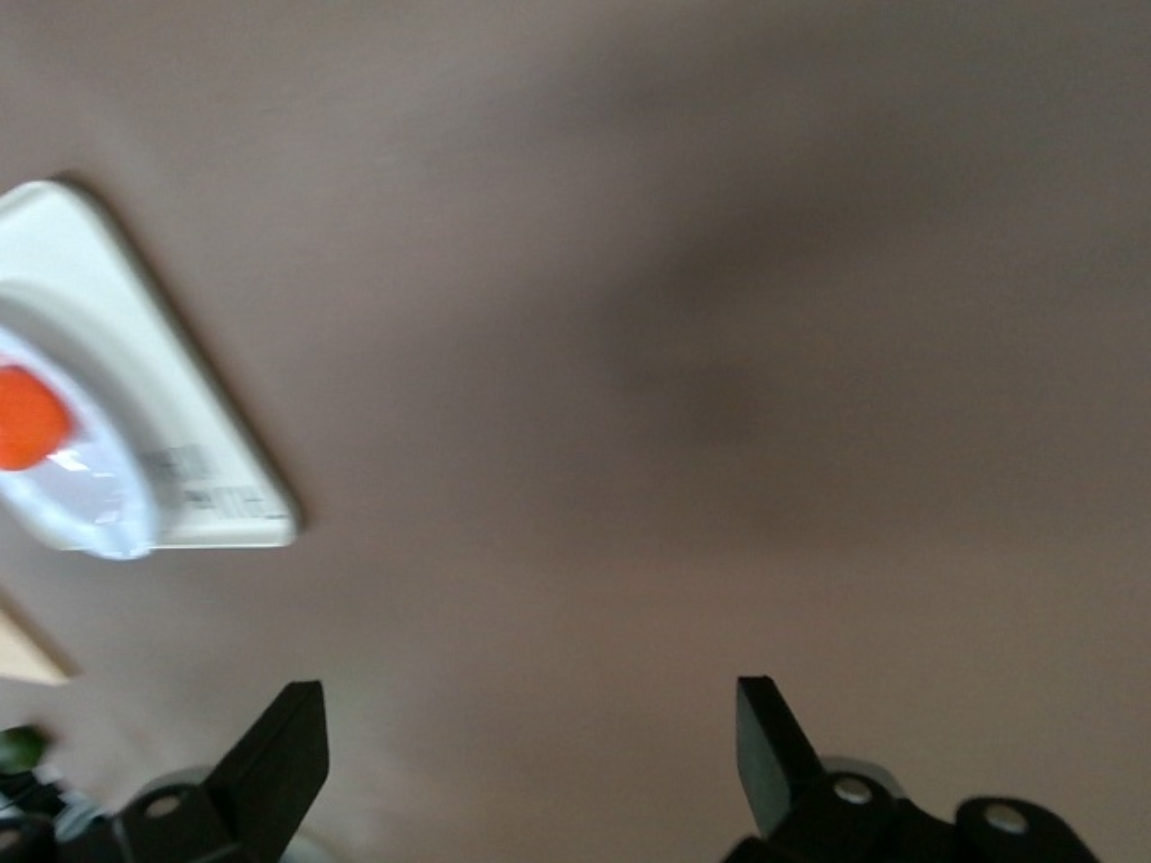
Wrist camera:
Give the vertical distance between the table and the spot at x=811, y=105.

About 0.00m.

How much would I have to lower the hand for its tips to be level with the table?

About 0.17m.

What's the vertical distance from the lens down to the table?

About 0.26m.

